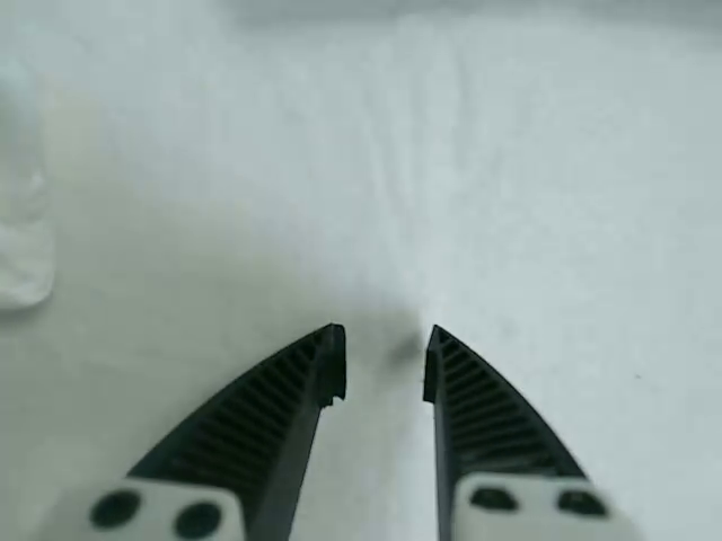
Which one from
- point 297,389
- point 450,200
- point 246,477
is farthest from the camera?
point 450,200

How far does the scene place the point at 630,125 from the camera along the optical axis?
0.134 m

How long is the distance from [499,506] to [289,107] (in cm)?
9.7

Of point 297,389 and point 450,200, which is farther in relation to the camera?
point 450,200

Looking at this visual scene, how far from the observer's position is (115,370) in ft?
0.405

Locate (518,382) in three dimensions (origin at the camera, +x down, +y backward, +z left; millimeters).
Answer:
(30, -136, -39)

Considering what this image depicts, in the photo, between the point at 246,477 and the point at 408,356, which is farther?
the point at 408,356

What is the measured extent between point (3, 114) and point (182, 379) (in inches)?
2.89

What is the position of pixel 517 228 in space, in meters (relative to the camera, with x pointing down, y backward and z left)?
(-0.011, -0.132, -0.037)

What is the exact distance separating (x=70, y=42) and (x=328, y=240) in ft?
0.243

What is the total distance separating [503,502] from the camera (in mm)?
75

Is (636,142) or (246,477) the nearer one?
(246,477)

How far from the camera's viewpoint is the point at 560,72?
5.13 inches

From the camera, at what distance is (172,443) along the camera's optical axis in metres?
0.089

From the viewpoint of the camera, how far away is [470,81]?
0.420 ft

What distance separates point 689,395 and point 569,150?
7.6cm

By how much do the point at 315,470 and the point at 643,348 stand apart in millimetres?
94

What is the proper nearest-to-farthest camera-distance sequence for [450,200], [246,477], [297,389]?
[246,477] → [297,389] → [450,200]

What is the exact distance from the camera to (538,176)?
132 mm

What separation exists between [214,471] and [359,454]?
5.5cm

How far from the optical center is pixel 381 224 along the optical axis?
0.420 feet

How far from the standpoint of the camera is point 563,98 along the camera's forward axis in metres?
0.131

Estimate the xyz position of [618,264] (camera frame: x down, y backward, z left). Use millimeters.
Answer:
(-2, -136, -66)
